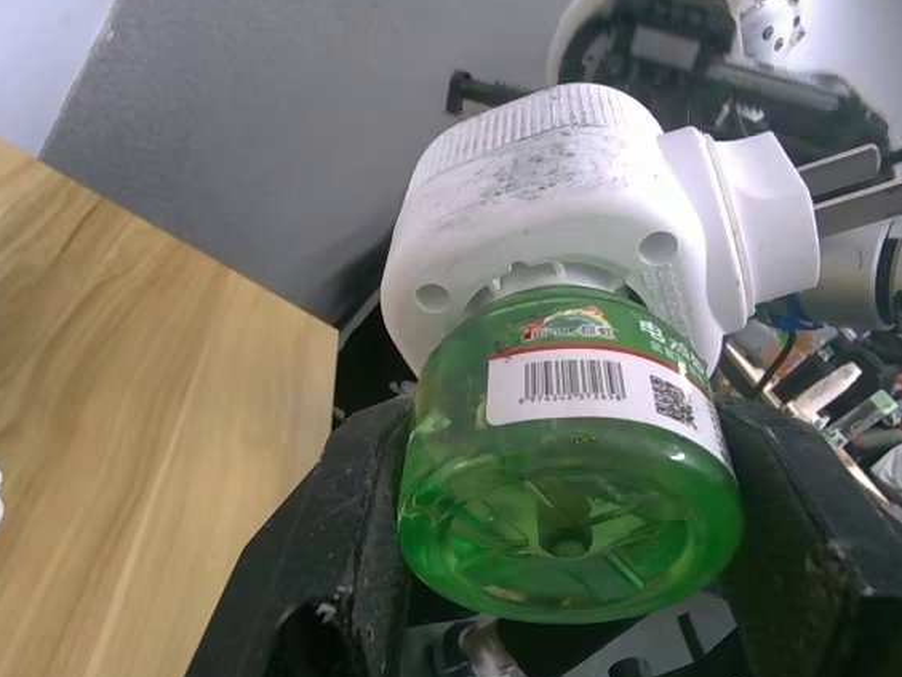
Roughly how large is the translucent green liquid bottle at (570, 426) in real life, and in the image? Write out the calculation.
True span: about 4.7 cm
Endpoints: (570, 287), (570, 621)
Apparent span = 621 - 287 = 334 px
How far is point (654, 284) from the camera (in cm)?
10.1
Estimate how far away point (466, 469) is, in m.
0.069
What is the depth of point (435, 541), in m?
0.077
